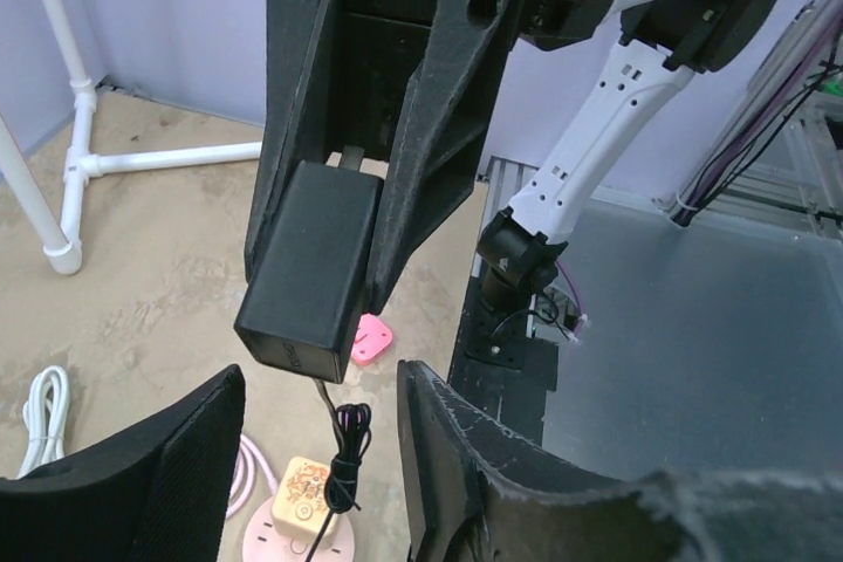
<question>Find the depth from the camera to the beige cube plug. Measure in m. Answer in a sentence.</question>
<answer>The distance between the lens and the beige cube plug is 0.413 m.</answer>
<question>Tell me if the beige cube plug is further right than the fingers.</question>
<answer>no</answer>
